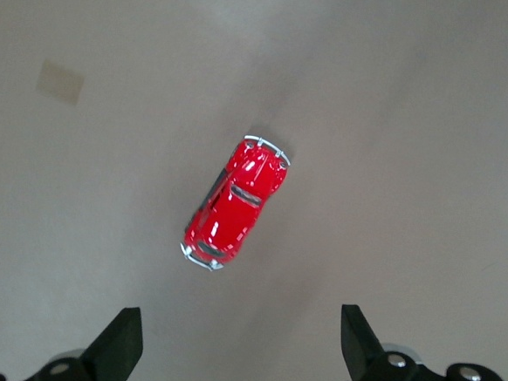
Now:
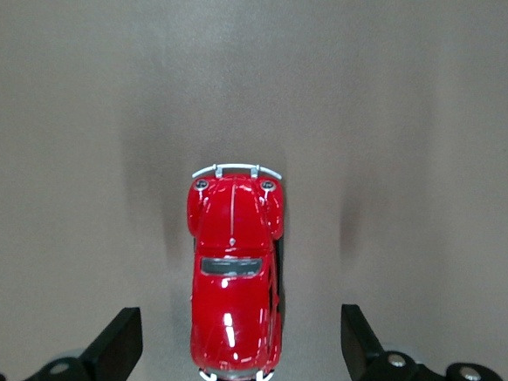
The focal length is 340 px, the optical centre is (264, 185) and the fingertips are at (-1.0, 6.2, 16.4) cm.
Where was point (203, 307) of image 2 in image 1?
[217, 210]
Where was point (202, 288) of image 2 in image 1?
[223, 199]
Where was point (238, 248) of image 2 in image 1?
[253, 189]
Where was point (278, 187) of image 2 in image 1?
[287, 169]
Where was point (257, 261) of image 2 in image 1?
[259, 200]
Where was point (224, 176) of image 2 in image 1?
[262, 147]
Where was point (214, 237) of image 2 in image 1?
[244, 177]
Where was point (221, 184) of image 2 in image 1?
[259, 151]
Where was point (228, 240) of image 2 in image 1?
[250, 182]
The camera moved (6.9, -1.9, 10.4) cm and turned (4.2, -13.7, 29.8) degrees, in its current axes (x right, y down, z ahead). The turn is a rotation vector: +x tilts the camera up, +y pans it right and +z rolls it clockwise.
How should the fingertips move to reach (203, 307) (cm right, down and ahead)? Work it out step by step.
In image 1: (217, 210)
Lens distortion: small
With the camera's turn undone = (217, 210) rotated by (-4.2, 13.7, -29.8) degrees = (320, 234)
Parallax in x = 320 - 203 = 117 px
Pixels from centre = 320 - 264 = 56 px
Depth = (focal length * move right - pixels from centre * move ahead) / parallax = (340 * 6.9 - 56 * 10.4) / 117 = (2346 - 582.4) / 117 = 1763.6 / 117 = 15.1 cm
Right of the camera = (x - centre x) * depth / focal length = (203 - 264) * 15.1 / 340 = -2.7 cm
Down from the camera = (y - centre y) * depth / focal length = (307 - 185) * 15.1 / 340 = 5.4 cm
Offset = (right, down, depth) - fingertips = (-2.7, 5.4, 15.1) - (-1.0, 6.2, 16.4) = (-1.7, -0.8, -1.3) cm
Would the fingertips close on that exact spot? yes
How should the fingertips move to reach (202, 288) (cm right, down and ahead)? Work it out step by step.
In image 1: (223, 199)
Lens distortion: small
With the camera's turn undone = (223, 199) rotated by (-4.2, 13.7, -29.8) degrees = (320, 221)
Parallax in x = 320 - 202 = 118 px
Pixels from centre = 320 - 264 = 56 px
Depth = (focal length * move right - pixels from centre * move ahead) / parallax = (340 * 6.9 - 56 * 10.4) / 118 = (2346 - 582.4) / 118 = 1763.6 / 118 = 14.9 cm
Right of the camera = (x - centre x) * depth / focal length = (202 - 264) * 14.9 / 340 = -2.7 cm
Down from the camera = (y - centre y) * depth / focal length = (288 - 185) * 14.9 / 340 = 4.5 cm
Offset = (right, down, depth) - fingertips = (-2.7, 4.5, 14.9) - (-1.0, 6.2, 16.4) = (-1.7, -1.7, -1.5) cm
Would the fingertips close on that exact spot? maybe
